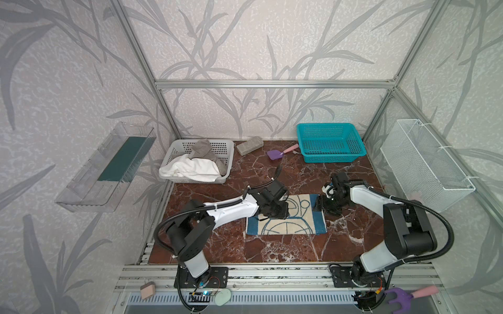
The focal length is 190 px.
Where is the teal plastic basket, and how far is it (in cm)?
(318, 142), 123.4 cm
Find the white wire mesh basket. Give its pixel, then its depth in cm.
(432, 174), 63.5 cm
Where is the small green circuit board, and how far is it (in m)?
(205, 293), 0.727 m
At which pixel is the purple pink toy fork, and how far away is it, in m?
(403, 299), 0.709 m
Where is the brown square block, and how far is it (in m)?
(148, 290), 0.711 m
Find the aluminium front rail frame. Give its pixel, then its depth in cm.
(138, 288), 71.9 cm
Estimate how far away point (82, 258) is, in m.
0.615
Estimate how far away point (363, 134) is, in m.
1.258
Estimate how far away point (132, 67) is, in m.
0.836
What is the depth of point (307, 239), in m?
0.857
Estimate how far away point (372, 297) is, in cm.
73.0
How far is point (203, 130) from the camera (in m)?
1.234
